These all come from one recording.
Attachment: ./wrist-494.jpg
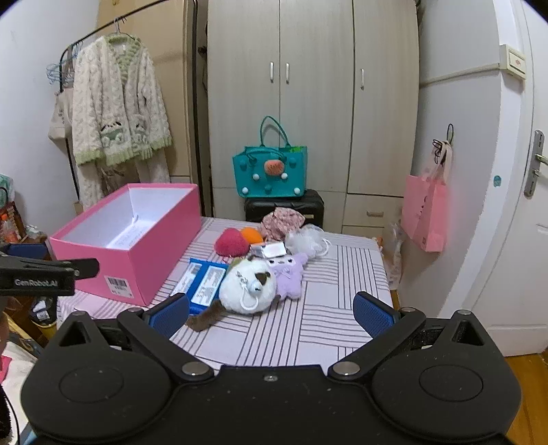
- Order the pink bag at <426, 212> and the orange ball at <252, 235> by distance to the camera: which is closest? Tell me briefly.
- That would be the orange ball.
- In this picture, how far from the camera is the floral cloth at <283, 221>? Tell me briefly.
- 0.500 m from the camera.
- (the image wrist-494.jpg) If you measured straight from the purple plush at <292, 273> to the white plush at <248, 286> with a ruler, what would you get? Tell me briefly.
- Looks like 0.088 m.
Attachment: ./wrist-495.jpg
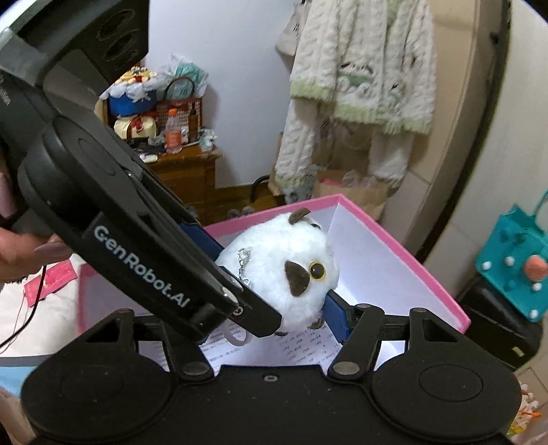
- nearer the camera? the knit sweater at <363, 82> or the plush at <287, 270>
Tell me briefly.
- It looks like the plush is nearer.
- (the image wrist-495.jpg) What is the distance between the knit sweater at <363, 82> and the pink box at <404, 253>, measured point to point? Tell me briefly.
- It comes to 0.642 m.
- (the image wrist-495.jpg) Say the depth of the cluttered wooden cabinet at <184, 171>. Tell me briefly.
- Maybe 0.917 m.
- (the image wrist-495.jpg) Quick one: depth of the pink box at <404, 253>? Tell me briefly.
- Around 0.219 m.
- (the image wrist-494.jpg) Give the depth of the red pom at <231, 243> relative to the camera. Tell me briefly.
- It's roughly 0.471 m from the lens.
